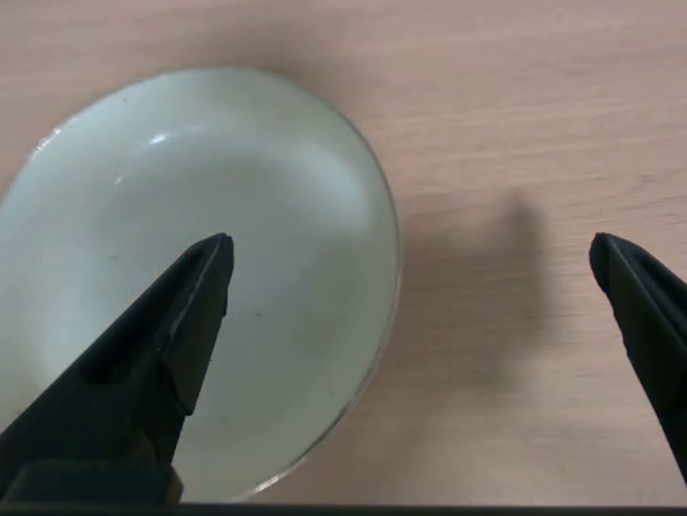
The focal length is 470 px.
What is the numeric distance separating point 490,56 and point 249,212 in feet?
0.416

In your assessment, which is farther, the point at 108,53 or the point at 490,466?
the point at 108,53

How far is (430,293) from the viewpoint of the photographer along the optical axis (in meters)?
0.175

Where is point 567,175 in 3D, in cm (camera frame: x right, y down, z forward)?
(8.9, -3.3, 17.8)

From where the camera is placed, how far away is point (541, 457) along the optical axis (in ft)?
0.488

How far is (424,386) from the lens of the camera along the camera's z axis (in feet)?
0.541

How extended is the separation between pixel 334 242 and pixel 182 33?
15.2cm

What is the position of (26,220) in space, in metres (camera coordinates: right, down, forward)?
(-0.133, -0.016, 0.208)

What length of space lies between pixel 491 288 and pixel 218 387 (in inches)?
4.33

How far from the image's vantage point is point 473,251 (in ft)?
0.579

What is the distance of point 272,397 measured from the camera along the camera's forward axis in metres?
0.176

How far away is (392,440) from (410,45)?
0.565 feet

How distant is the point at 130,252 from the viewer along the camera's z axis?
21.1cm

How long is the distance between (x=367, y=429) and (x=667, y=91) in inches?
7.04

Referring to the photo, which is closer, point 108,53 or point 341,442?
point 341,442

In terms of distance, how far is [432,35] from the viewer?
21.5 centimetres

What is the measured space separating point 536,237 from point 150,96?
172 millimetres

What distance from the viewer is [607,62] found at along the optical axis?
0.190 m

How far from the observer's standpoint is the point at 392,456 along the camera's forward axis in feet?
0.524

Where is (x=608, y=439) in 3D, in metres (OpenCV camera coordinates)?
(0.087, 0.059, 0.146)
